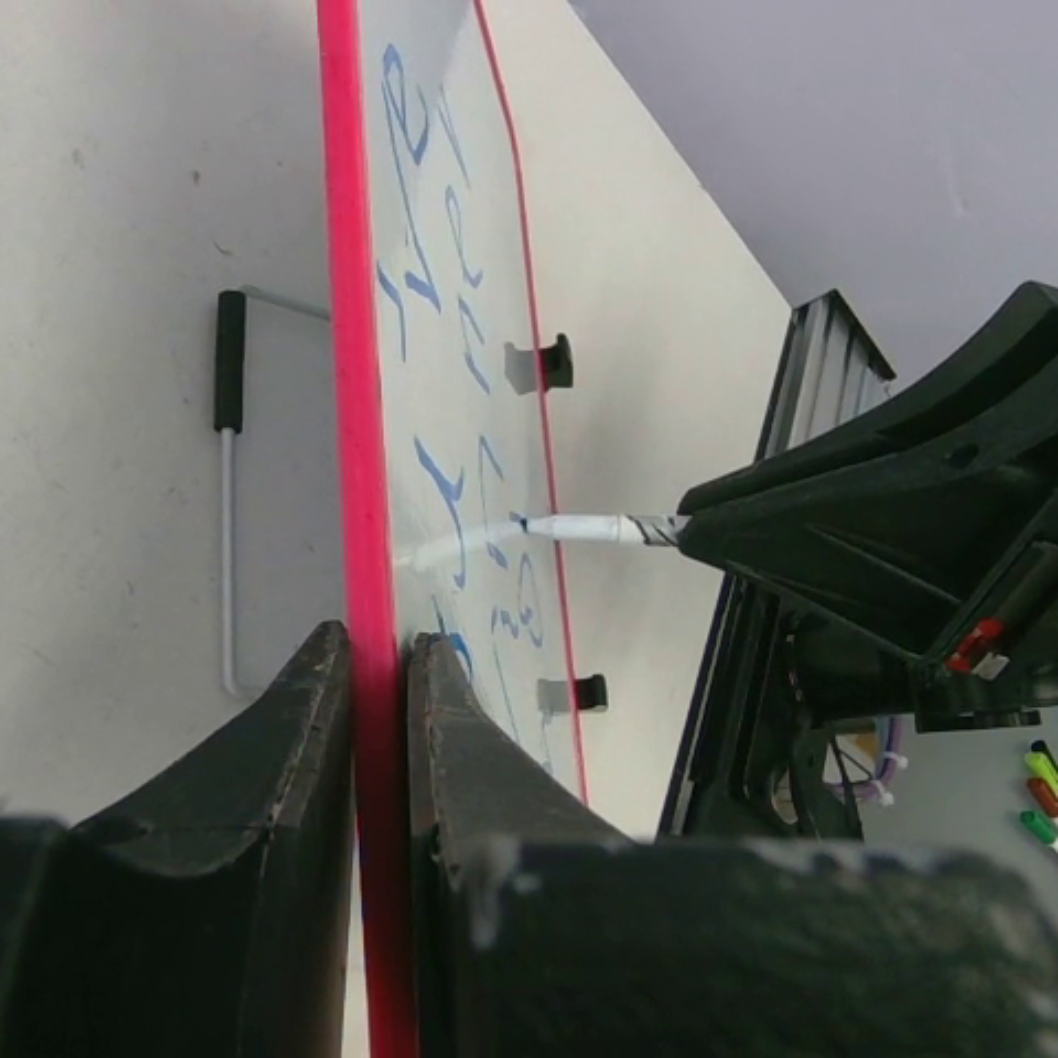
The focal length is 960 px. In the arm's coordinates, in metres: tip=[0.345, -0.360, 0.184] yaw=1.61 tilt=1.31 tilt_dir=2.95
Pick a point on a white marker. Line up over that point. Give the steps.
White marker: at (646, 530)
Spot straight below the gripper: (19, 748)
Gap right in the image ≈ 0.143 m
Gap up in the image ≈ 0.068 m
Image right, in the arm's axes = (cos(yaw), sin(yaw)) = (cos(1.61), sin(1.61)) = (-0.039, 0.999)
Image up, in the arm's axes = (-sin(yaw), cos(yaw)) = (-0.999, -0.039)
Move = gap right × image right + gap up × image up = 0.143 × (-0.039, 0.999) + 0.068 × (-0.999, -0.039) = (-0.074, 0.140) m
Goal = tip + move = (0.345, -0.360) + (-0.074, 0.140) = (0.271, -0.220) m
Distance to move = √((-0.074)² + 0.140²) = 0.158 m
Lined up before the move (within 0.02 m)? 0.158 ≥ 0.02, so no
